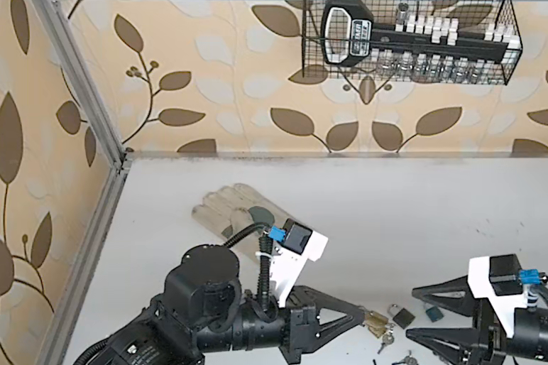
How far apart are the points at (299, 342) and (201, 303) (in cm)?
11.2
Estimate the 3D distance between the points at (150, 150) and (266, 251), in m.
0.821
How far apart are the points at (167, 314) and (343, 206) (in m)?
0.661
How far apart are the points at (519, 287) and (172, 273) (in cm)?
33.0
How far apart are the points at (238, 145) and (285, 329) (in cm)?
76.3
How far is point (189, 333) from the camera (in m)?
0.501
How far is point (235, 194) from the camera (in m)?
1.151
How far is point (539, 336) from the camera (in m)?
0.540
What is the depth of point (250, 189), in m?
1.166
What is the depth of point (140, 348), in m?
0.494
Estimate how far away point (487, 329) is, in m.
0.541
